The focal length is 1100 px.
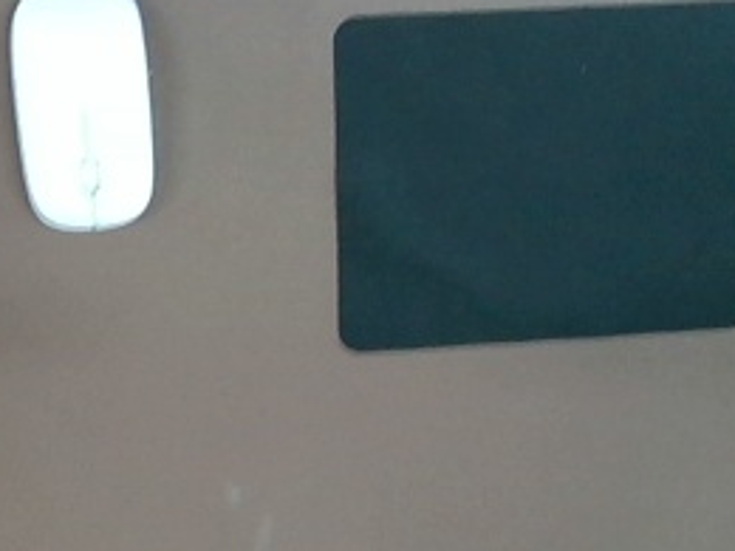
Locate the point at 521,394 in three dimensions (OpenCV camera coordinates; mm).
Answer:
(75, 58, 571)

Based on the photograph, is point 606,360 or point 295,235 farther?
point 606,360

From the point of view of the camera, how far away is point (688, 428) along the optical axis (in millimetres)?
596

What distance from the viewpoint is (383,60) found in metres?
0.510

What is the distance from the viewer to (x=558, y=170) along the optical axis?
21.32 inches

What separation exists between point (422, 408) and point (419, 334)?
3.9cm

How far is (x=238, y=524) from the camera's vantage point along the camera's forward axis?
22.08 inches

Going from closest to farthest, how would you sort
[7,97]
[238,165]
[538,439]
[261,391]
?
[7,97], [238,165], [261,391], [538,439]

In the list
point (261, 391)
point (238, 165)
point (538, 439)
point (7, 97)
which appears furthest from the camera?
point (538, 439)

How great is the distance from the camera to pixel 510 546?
595mm

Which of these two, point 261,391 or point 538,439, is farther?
point 538,439

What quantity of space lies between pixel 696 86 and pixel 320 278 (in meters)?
0.200

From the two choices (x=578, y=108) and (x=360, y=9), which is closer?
(x=360, y=9)

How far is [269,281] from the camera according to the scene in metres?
0.528

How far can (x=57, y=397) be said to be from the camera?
0.522 m

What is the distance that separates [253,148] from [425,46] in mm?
92

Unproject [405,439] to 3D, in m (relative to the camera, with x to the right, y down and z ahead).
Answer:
(0.017, 0.082, 0.566)

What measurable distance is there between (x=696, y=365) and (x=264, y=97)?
260 millimetres

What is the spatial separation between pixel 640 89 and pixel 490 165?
0.259 feet

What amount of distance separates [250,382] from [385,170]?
0.403 ft

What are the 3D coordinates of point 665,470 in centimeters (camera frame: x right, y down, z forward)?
(15.0, 9.9, 60.1)

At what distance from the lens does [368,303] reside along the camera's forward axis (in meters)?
0.541

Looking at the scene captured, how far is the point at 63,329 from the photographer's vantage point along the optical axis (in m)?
0.514
